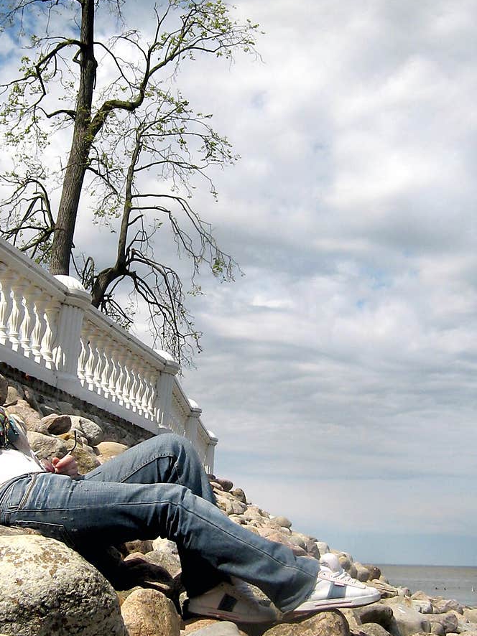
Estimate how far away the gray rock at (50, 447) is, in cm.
506.2
